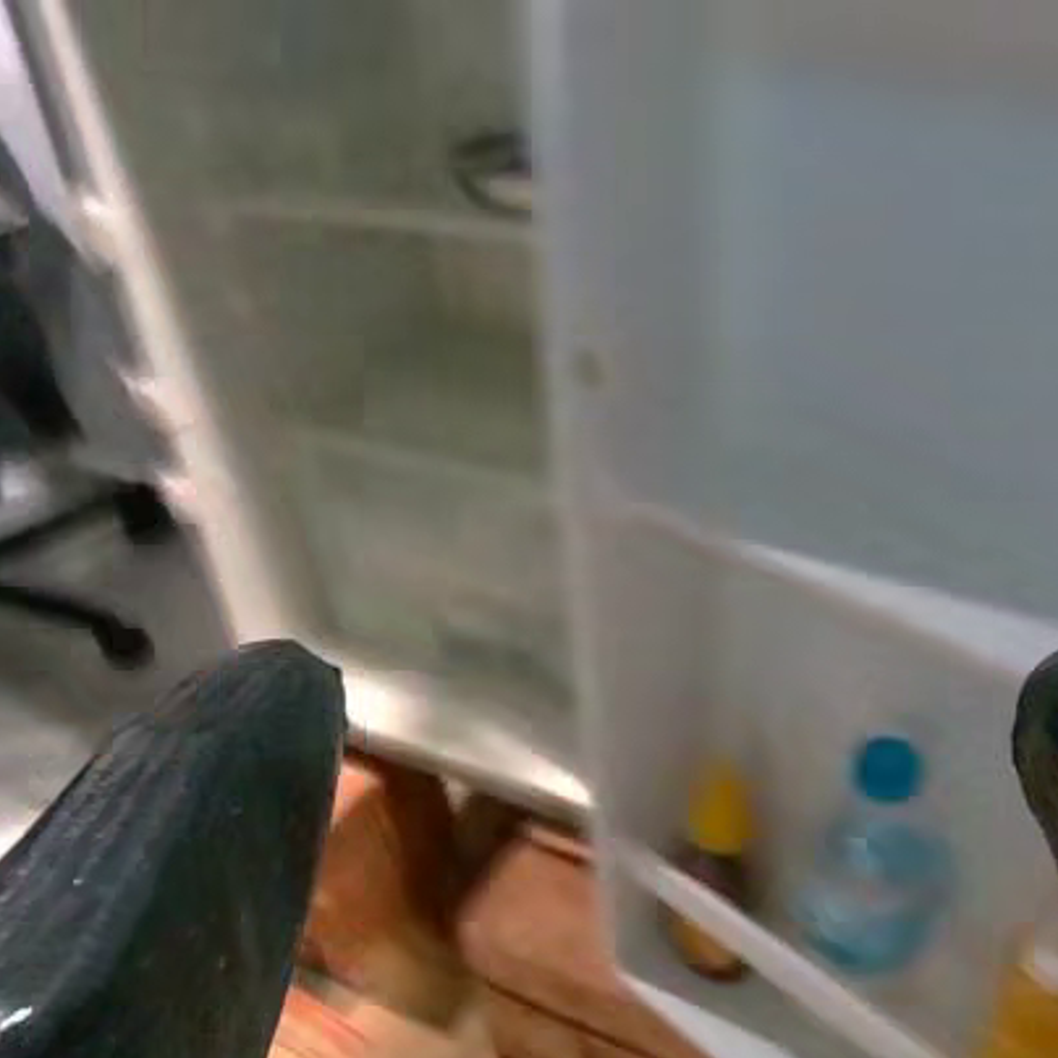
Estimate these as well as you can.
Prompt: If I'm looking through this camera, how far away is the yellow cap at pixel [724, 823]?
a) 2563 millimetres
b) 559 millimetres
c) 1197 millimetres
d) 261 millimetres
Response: b

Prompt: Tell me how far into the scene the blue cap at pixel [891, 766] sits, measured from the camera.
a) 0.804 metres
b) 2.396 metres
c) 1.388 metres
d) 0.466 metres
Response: d

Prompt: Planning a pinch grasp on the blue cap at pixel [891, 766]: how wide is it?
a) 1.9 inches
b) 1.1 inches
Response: b

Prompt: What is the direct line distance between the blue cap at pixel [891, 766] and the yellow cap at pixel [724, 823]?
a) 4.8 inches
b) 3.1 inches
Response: a

